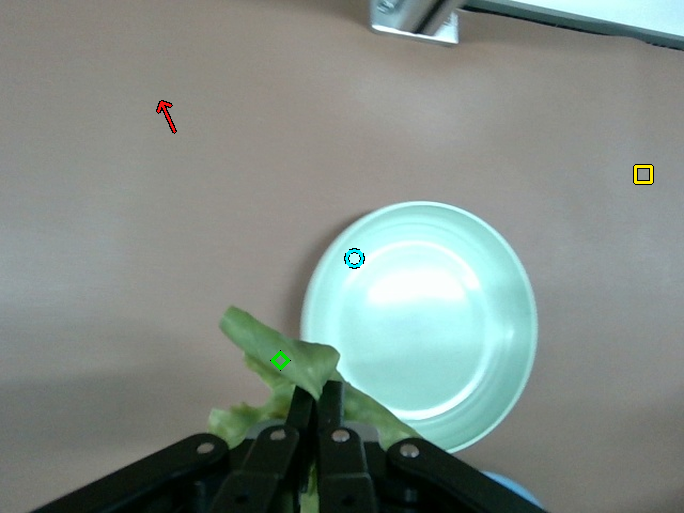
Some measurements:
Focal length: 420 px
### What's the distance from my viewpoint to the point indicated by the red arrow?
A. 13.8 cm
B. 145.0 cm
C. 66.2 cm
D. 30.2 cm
D. 30.2 cm

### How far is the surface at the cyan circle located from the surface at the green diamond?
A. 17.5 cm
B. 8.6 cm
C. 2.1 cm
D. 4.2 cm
A. 17.5 cm

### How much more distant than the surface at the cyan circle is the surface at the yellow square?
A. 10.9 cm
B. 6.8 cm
A. 10.9 cm

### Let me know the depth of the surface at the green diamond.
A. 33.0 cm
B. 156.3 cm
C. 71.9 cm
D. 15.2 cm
D. 15.2 cm

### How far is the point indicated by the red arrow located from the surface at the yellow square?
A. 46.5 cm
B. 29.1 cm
A. 46.5 cm

